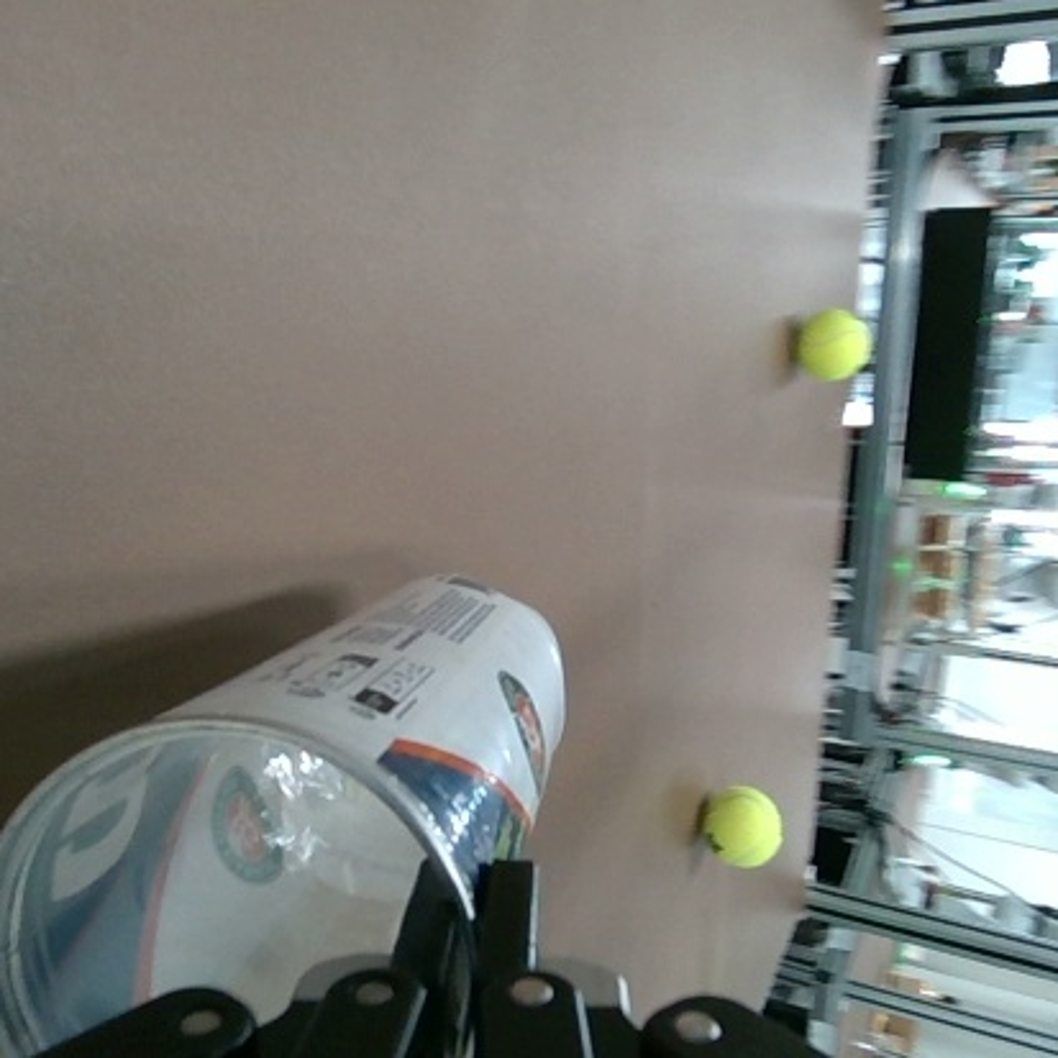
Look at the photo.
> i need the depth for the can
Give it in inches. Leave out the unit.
8.3
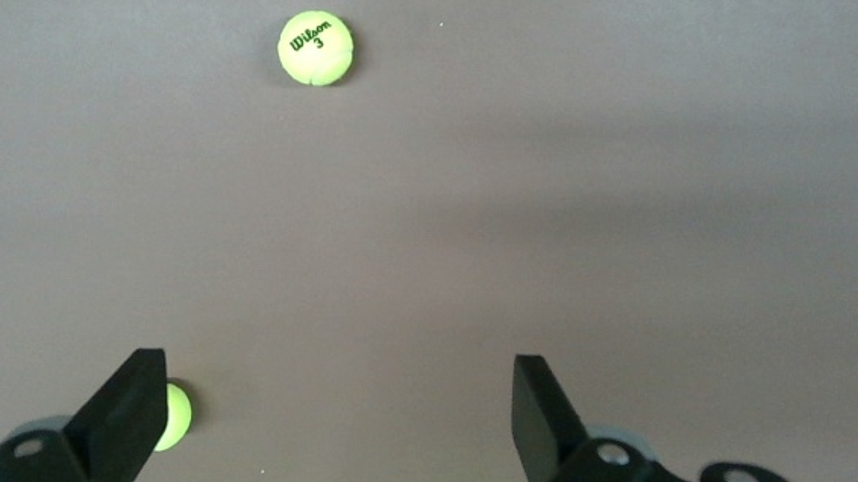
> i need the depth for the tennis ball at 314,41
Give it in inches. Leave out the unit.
20.4
